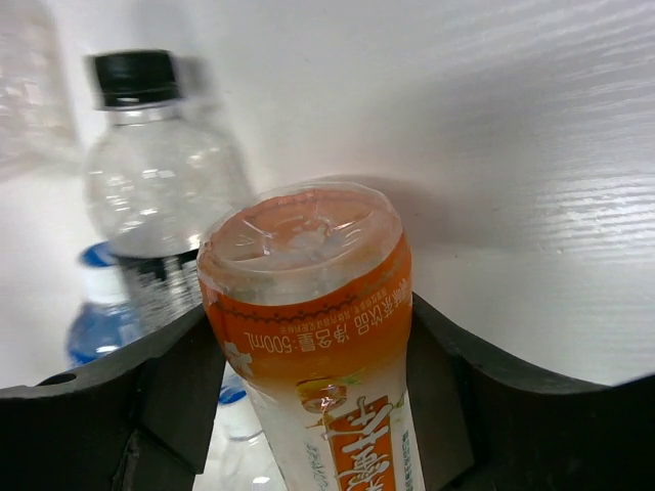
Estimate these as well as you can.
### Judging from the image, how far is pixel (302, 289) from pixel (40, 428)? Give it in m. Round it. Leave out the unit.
0.06

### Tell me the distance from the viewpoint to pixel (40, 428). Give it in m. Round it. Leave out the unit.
0.05

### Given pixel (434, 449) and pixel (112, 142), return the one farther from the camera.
pixel (112, 142)

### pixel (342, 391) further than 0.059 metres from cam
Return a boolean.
true

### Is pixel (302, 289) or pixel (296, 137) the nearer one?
pixel (302, 289)

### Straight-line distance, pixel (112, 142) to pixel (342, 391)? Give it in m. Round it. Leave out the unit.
0.12

